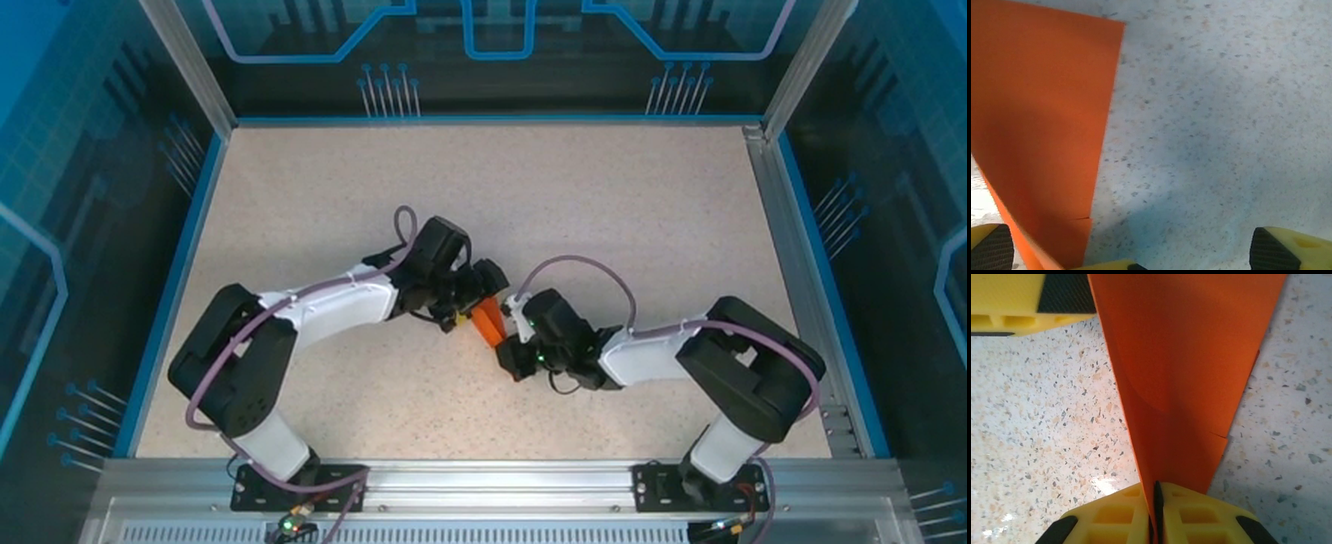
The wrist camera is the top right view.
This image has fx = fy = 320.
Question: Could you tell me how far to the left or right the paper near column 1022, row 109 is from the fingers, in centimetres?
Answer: 4.1 cm to the left.

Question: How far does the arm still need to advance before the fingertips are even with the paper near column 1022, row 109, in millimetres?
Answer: 40 mm.

